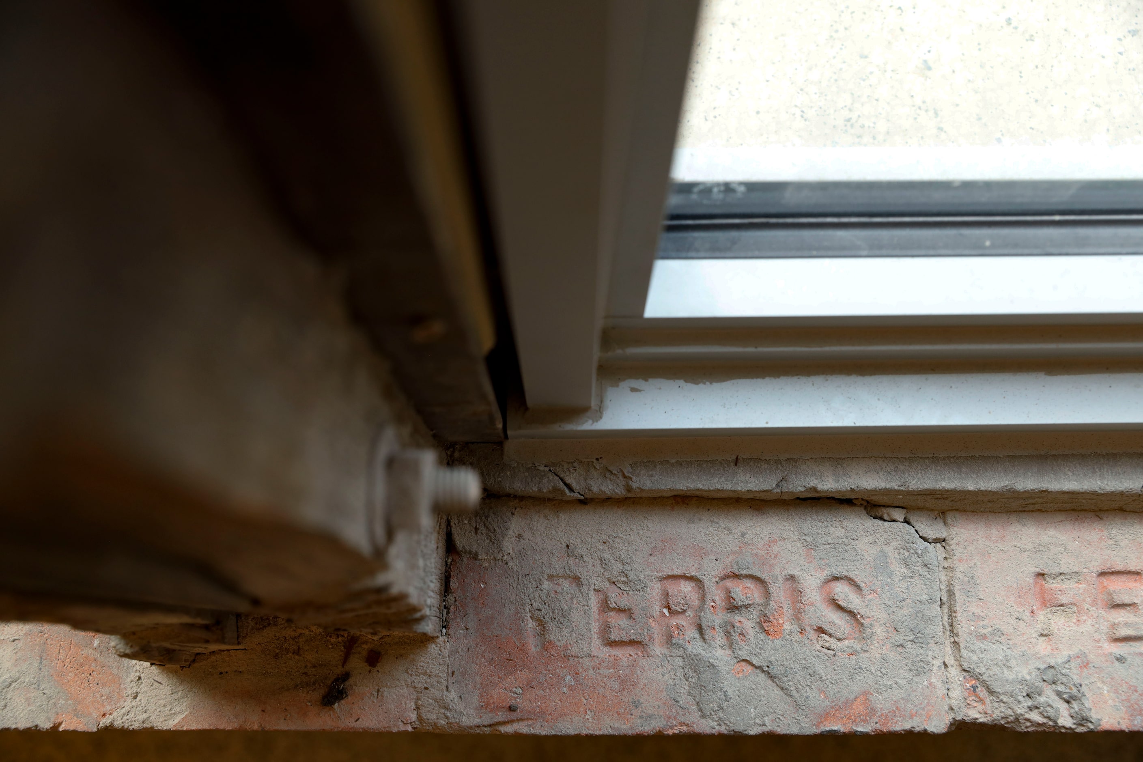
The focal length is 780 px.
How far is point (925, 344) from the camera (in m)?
0.309
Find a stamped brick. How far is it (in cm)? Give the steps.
Location: (695, 622)
Edge pixels: (452, 615), (939, 625)
Size in the image = √((939 - 452)² + (625 - 615)²) = 487 px
Actual size ≈ 20.5 cm
Distance from the camera = focal length · actual size / size in the image = 780 · 20.5 / 487 = 32.8 cm
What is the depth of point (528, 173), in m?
0.190
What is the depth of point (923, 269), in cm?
30.0
